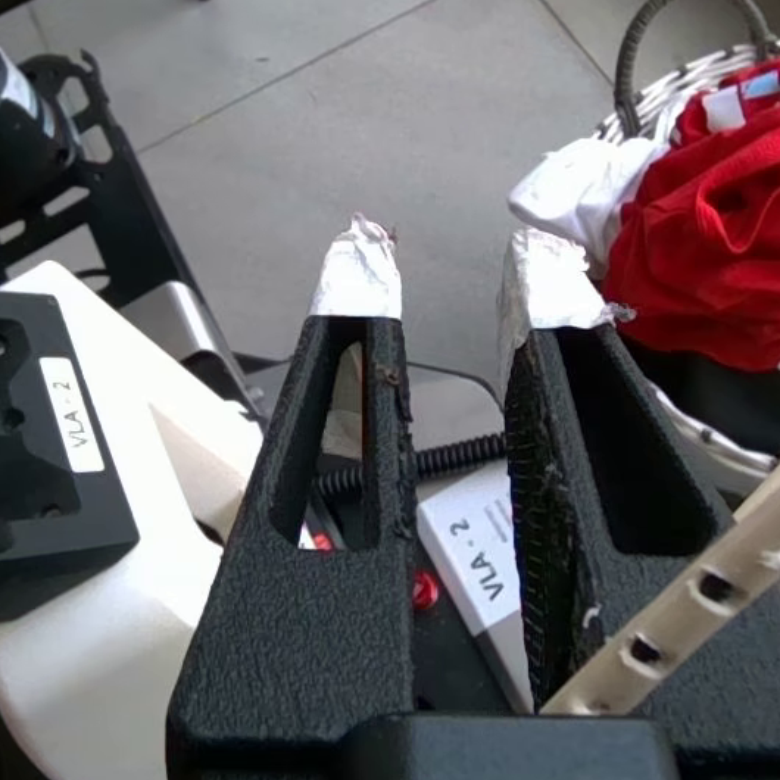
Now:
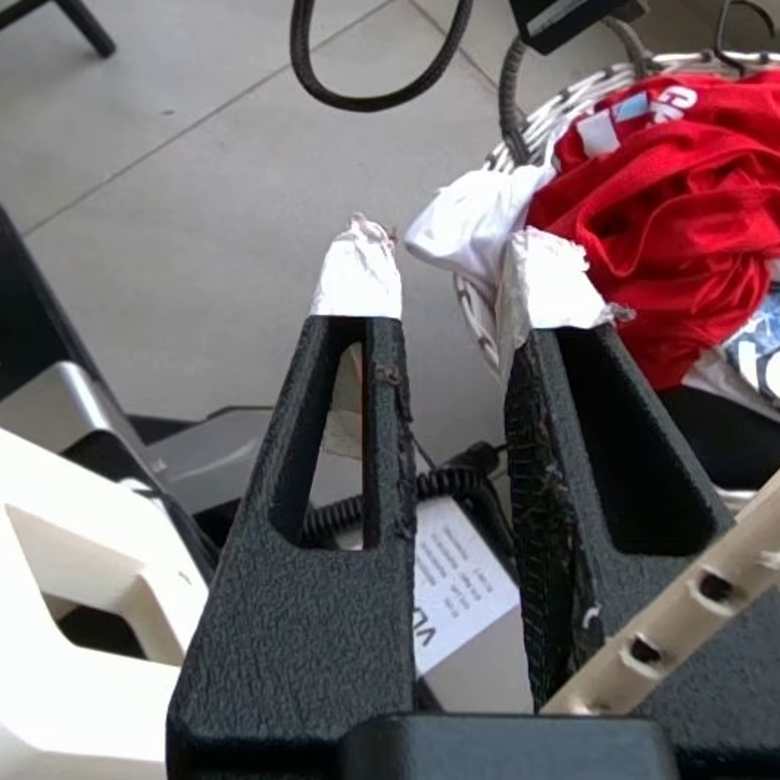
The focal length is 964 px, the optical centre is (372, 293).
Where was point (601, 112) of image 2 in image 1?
[726, 89]
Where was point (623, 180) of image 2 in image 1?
[747, 157]
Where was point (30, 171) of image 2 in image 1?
[121, 105]
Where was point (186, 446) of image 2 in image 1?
[267, 384]
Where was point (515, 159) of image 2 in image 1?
[625, 131]
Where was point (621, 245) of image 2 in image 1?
[738, 221]
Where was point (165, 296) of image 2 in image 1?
[245, 240]
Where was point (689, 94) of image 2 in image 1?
out of view
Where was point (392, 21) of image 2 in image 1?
out of view
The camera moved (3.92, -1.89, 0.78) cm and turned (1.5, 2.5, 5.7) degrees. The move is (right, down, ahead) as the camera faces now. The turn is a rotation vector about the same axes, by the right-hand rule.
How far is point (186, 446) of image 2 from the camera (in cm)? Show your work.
Match in image 1: (267, 384)
Lens distortion: small
Corrected for the turn = (267, 384) rotated by (-1.5, -2.5, -5.7) degrees = (235, 422)
Disparity in x = 235 - 186 = 49 px
Pixels from centre = 235 - 372 = -137 px
Depth = (focal length · move right - pixels from centre · move ahead) / disparity = (964 · 3.92 - (-137) · 0.78) / 49 = (3778.88 - (-106.86)) / 49 = 3885.74 / 49 = 79.3 cm
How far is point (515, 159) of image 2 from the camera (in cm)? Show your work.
Match in image 1: (625, 131)
Lens distortion: small
Corrected for the turn = (625, 131) rotated by (-1.5, -2.5, -5.7) degrees = (564, 136)
Disparity in x = 564 - 515 = 49 px
Pixels from centre = 564 - 372 = 192 px
Depth = (focal length · move right - pixels from centre · move ahead) / disparity = (964 · 3.92 - 192 · 0.78) / 49 = (3778.88 - 149.76) / 49 = 3629.12 / 49 = 74.1 cm
